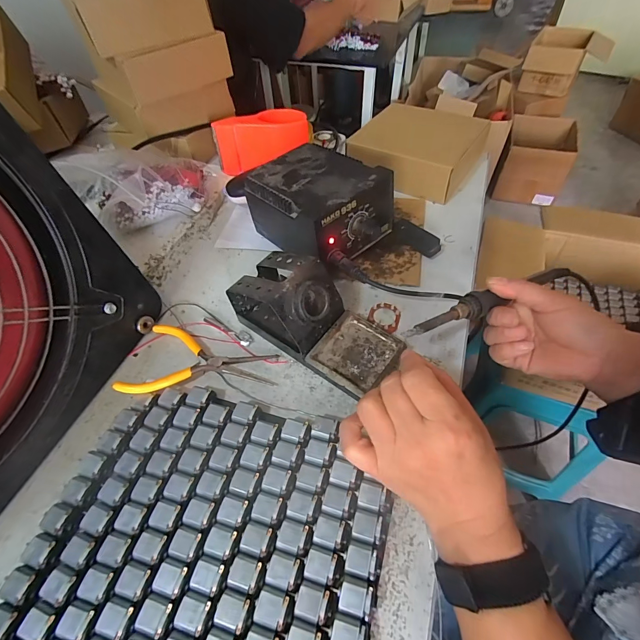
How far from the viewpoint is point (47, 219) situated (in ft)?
0.899

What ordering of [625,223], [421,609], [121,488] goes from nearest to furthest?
[421,609] → [121,488] → [625,223]

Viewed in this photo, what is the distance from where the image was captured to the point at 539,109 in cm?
164.3

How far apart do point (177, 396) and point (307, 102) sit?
2.146 metres

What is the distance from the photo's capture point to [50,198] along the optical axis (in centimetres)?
27.4

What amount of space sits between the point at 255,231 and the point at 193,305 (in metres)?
0.136

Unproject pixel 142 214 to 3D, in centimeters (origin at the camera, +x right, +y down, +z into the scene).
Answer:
(-23.1, -13.7, 45.1)

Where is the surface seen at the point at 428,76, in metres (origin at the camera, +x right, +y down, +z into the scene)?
(0.496, -1.115, 1.585)

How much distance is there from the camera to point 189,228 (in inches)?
18.88

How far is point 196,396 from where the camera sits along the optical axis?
30.9 cm

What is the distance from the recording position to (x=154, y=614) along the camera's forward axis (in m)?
0.218

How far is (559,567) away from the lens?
0.337 metres

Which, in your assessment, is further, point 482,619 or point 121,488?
point 121,488

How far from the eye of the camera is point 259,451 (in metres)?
0.274

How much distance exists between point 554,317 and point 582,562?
25.5 centimetres

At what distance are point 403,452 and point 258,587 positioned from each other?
5.08 inches

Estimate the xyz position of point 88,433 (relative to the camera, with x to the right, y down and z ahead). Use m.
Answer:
(-0.206, 0.100, 0.307)

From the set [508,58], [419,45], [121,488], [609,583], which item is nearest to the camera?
[121,488]

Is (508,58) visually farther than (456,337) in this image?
Yes

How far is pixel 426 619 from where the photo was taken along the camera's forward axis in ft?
0.721

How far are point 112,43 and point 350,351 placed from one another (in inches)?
19.08

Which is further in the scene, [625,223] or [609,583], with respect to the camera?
[625,223]

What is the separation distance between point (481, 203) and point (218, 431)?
0.446 metres
